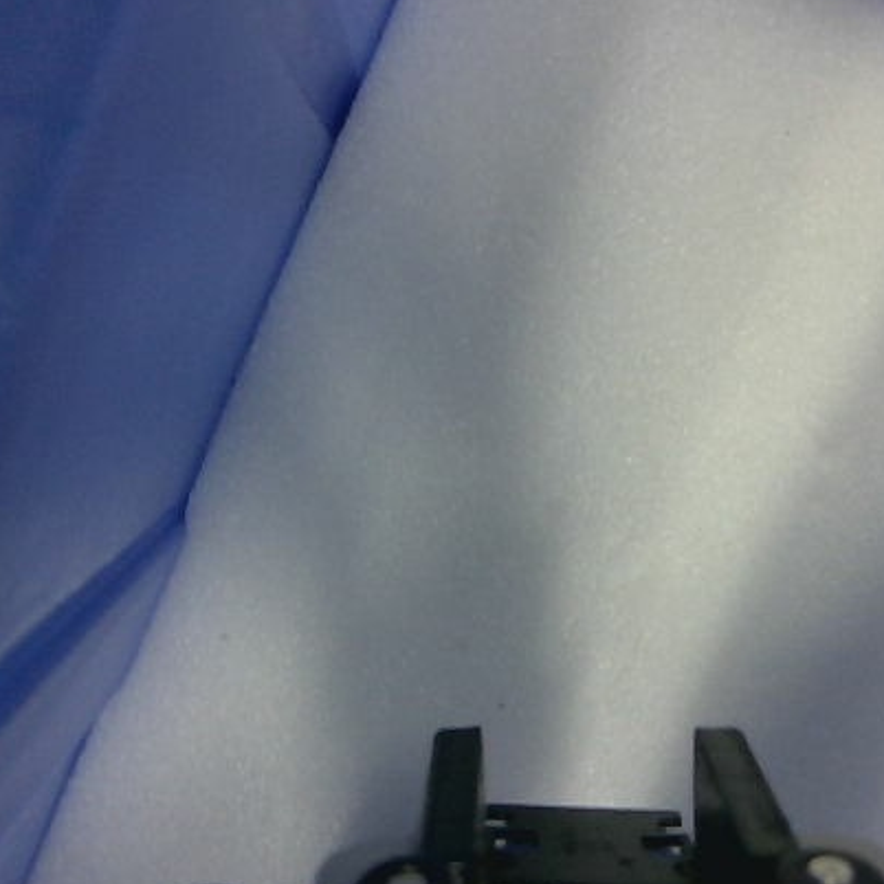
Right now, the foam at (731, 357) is 8.0 centimetres from the gripper tips.
